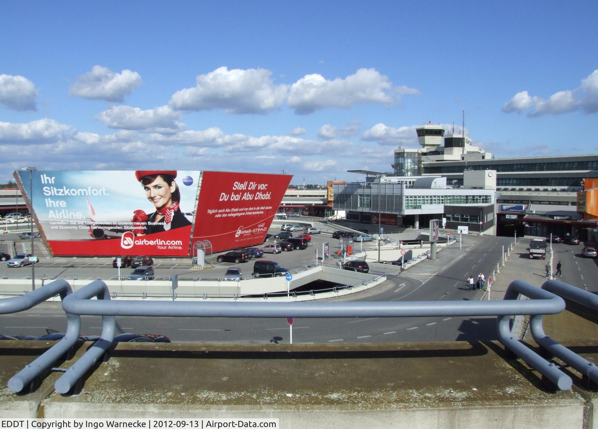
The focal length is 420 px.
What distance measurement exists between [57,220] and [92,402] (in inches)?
1569

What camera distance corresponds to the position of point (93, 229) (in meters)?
37.2

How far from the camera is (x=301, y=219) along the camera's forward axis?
244ft

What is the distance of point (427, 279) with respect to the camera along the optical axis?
1135 inches

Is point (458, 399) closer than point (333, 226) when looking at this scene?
Yes

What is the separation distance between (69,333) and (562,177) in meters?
79.8

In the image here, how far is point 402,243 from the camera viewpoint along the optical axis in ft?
153

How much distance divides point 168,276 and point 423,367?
25283mm

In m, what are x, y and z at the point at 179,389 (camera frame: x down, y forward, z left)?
(1.12, 2.66, 0.76)

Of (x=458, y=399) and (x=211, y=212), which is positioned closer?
(x=458, y=399)

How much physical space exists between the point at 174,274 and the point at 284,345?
96.4 ft

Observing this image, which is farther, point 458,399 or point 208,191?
point 208,191

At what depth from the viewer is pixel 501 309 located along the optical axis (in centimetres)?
265

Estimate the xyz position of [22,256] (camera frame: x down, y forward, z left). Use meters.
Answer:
(3.43, 34.36, 22.80)

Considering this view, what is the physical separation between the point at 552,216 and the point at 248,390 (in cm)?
6966

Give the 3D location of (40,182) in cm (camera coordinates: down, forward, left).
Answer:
(-278, 3605, 2237)

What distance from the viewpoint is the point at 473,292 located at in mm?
24683

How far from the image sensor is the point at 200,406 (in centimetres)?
242

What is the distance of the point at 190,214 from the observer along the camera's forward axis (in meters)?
36.8

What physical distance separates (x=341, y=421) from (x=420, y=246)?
144 ft

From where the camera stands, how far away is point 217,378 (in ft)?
9.30

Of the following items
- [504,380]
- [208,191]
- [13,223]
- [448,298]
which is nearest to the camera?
[504,380]

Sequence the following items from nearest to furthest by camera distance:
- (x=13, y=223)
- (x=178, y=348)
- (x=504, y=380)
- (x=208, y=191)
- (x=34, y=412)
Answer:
(x=34, y=412), (x=504, y=380), (x=178, y=348), (x=208, y=191), (x=13, y=223)
